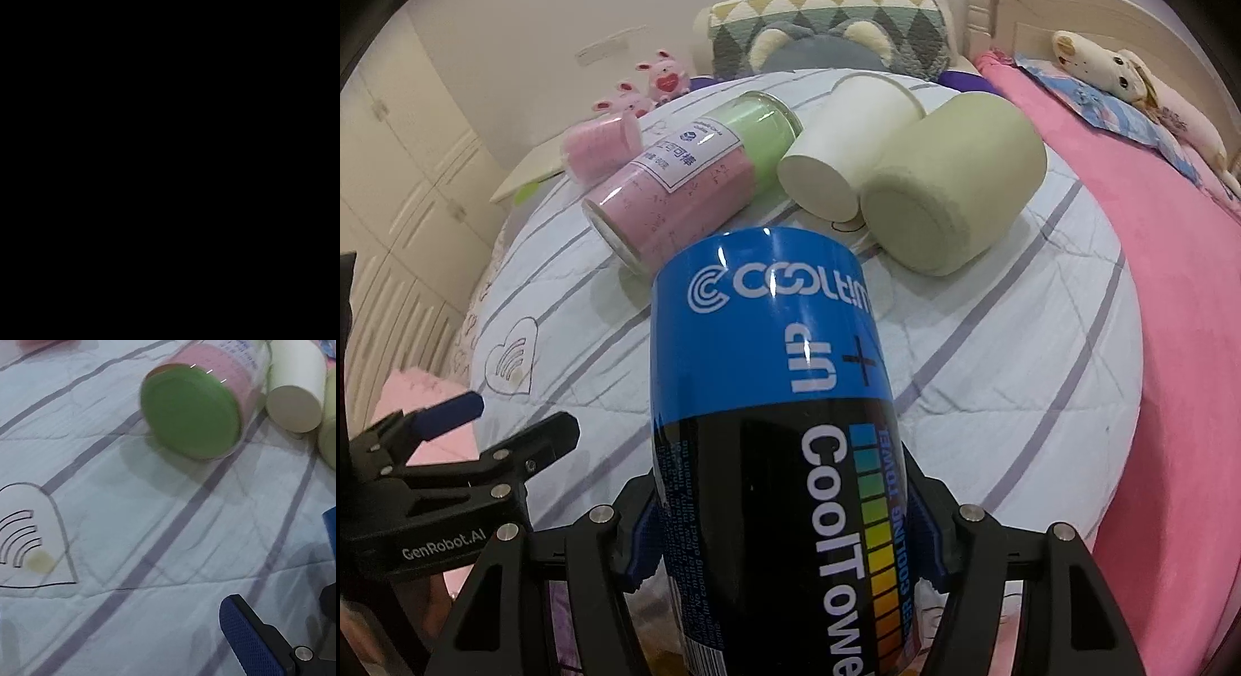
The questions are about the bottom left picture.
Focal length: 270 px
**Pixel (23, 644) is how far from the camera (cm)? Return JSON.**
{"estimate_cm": 10.0}

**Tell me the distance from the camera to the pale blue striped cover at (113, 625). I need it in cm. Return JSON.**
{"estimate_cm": 11.6}

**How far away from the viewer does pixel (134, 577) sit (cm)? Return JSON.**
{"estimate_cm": 12.9}

